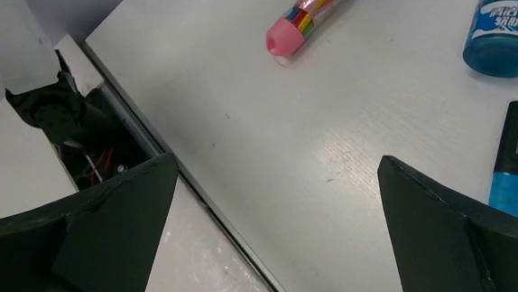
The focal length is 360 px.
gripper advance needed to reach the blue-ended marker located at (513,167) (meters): 0.08
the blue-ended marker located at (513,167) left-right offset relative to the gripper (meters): right: 0.19
